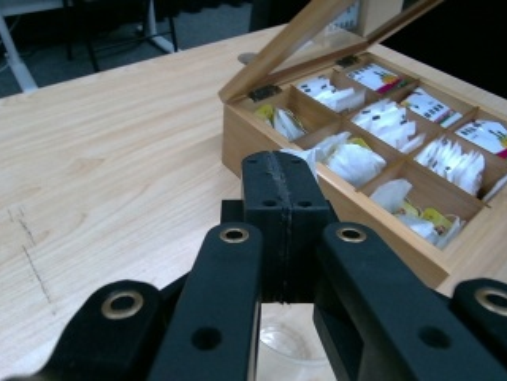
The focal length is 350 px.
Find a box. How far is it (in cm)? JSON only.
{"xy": [316, 62], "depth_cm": 36.9}
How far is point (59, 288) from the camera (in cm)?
26.3
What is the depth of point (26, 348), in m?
0.231
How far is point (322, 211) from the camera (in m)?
0.088
